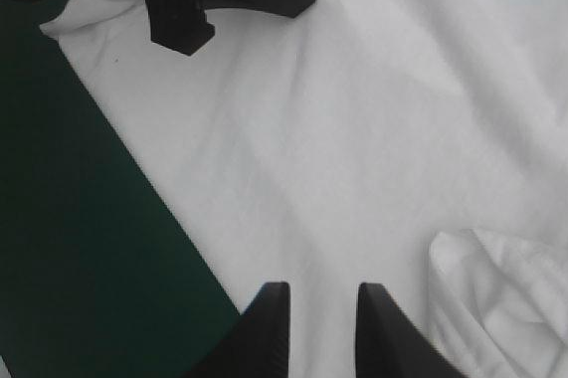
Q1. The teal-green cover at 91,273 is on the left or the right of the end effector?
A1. Left

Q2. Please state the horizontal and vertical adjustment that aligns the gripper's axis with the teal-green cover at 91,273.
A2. 0.157 m left, then 0.101 m down

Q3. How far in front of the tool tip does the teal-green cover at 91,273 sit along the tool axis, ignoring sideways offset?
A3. 0.194 m

